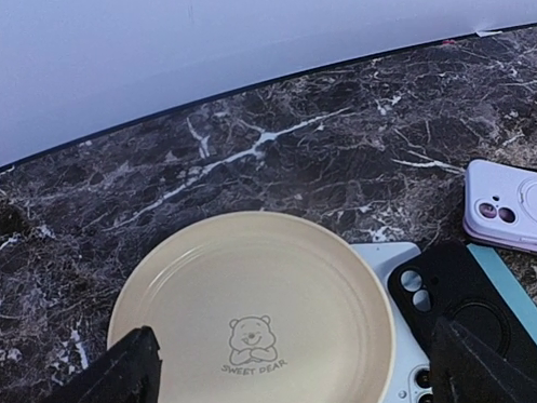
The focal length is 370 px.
- L/R offset from the fingertips to the pale phone located at (525, 210): 19.1 cm right.
- the tan dish located at (268, 316) axial distance ahead of gripper: 12.0 cm.
- the tan dish located at (268, 316) L/R of the fingertips: Left.
- L/R offset from the fingertips to the black phone case located at (465, 297): 12.8 cm right.
